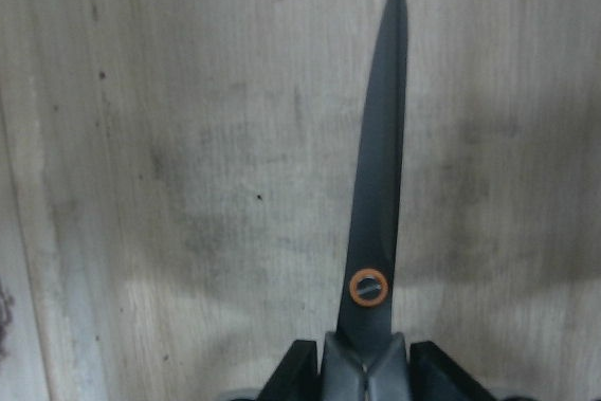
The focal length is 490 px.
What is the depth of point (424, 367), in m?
0.128
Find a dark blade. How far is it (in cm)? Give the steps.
Location: (362, 326)
Opposite edges: (362, 360), (384, 7)
Apparent size = √((384 − 362)² + (360 − 7)²) = 354 px
Real size ≈ 10.6 cm
Depth = focal length × real size / apparent size = 490 × 10.6 / 354 = 14.7 cm
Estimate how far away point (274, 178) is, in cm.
16.3
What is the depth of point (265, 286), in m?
0.170
